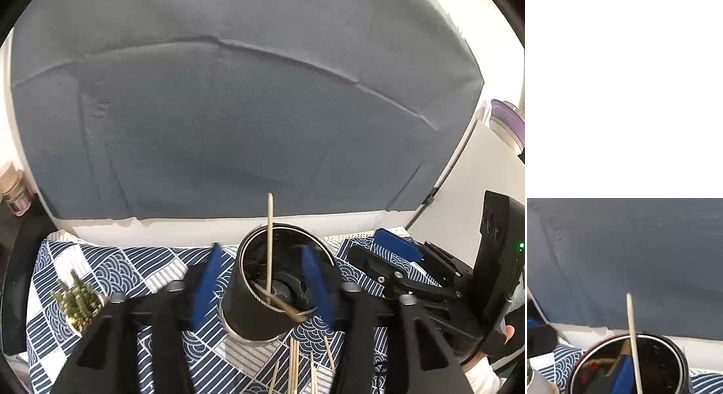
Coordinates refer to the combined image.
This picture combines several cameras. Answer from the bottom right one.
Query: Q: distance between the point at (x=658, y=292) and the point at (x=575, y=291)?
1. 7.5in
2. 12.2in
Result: 1.
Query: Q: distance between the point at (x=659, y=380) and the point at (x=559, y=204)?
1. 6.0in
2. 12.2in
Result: 2.
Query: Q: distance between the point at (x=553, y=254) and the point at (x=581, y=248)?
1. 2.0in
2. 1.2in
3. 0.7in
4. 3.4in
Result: 4.
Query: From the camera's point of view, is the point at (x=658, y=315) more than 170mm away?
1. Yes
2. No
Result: 1.
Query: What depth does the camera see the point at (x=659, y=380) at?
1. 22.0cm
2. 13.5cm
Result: 1.
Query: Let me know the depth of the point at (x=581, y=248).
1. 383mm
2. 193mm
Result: 1.
